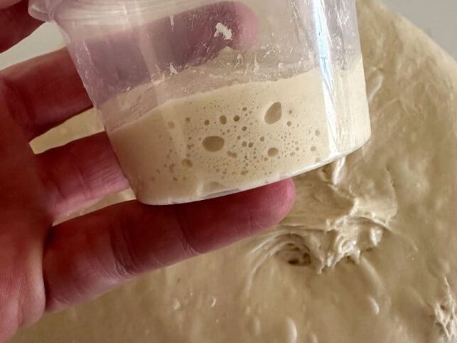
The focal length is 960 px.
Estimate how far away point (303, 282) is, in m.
0.285
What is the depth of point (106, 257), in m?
0.264
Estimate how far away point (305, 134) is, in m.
0.225
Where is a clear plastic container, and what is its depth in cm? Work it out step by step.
Position in the image: (217, 44)
Edge pixels: (77, 69), (355, 22)
Size in pixels = √((355 − 77)² + (69 − 22)²) = 282 px
Actual size ≈ 6.6 cm
Distance = focal length × actual size / size in pixels = 960 × 6.6 / 282 = 22.5 cm
